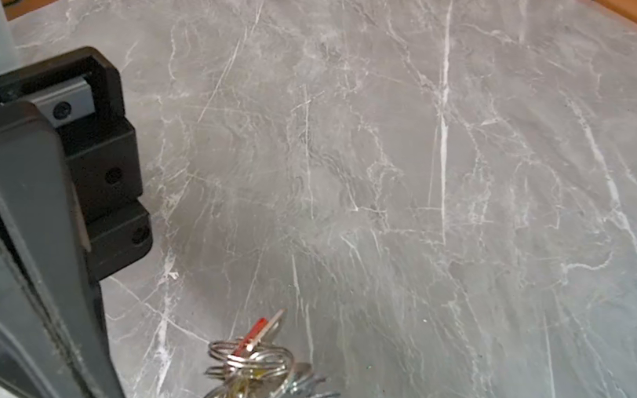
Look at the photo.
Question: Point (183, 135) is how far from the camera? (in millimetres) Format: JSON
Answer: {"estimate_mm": 477}

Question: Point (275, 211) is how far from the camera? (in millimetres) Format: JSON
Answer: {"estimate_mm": 429}

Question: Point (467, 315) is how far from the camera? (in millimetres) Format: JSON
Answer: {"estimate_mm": 385}

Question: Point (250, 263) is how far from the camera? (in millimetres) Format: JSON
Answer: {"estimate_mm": 399}

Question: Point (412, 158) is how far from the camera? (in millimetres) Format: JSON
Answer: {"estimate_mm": 472}

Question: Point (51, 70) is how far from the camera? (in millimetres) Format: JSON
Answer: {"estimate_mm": 146}

